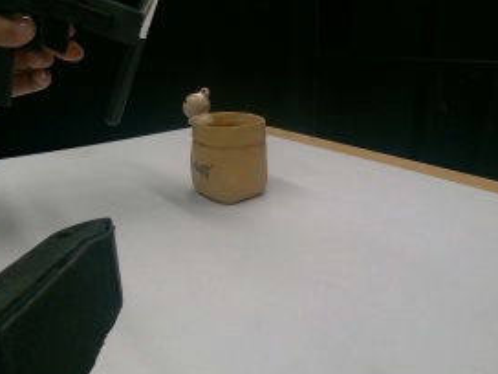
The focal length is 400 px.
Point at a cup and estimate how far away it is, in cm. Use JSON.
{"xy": [231, 158], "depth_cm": 37.7}
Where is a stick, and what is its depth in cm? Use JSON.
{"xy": [125, 79], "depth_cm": 30.6}
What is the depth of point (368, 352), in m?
0.21
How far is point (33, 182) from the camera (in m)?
0.45
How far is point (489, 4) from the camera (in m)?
1.39
